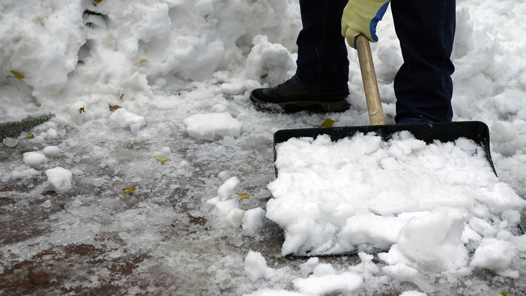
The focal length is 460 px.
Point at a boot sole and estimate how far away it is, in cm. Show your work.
Pixel: (303, 105)
Edges: (250, 99), (349, 106)
Size in the image = √((349 - 250)² + (106 - 99)²) = 99 px
Physical size ≈ 30.4 cm
Depth = focal length × physical size / size in the image = 460 × 30.4 / 99 = 141.3 cm
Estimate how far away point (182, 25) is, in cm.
155.7
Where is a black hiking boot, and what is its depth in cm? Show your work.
Pixel: (294, 99)
Edges: (250, 94), (348, 105)
Size in the image = √((348 - 250)² + (105 - 94)²) = 99 px
Physical size ≈ 30.4 cm
Depth = focal length × physical size / size in the image = 460 × 30.4 / 99 = 141.3 cm
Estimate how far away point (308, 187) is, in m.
0.896
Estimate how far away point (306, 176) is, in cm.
91.7
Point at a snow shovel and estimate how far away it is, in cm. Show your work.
Pixel: (387, 130)
Edges: (275, 132), (487, 126)
Size in the image = √((487 - 275)² + (132 - 126)²) = 212 px
Physical size ≈ 46.4 cm
Depth = focal length × physical size / size in the image = 460 × 46.4 / 212 = 100.7 cm
